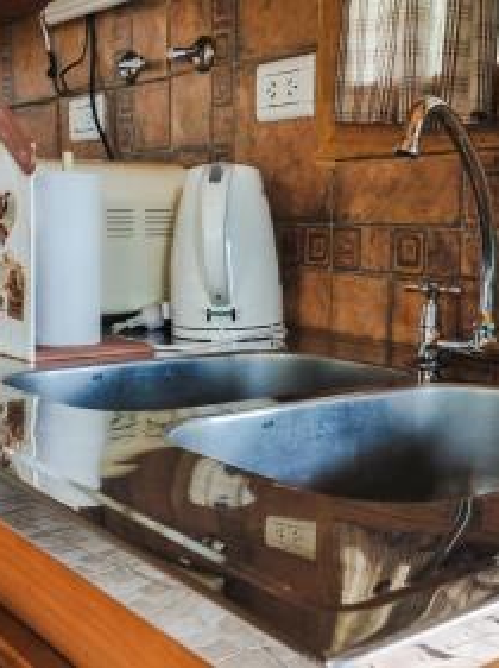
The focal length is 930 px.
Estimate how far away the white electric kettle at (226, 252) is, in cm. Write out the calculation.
Opposite edges: (227, 162), (226, 342)
Real size ≈ 27.3 cm
Size in the image = √((227 − 226)² + (342 − 162)²) = 180 px
Depth = focal length × real size / size in the image = 930 × 27.3 / 180 = 141.1 cm
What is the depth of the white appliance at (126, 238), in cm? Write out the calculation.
Opposite edges: (111, 160), (111, 315)
Real size ≈ 25.0 cm
Size in the image = 315 − 160 = 155 px
Depth = focal length × real size / size in the image = 930 × 25.0 / 155 = 150.0 cm
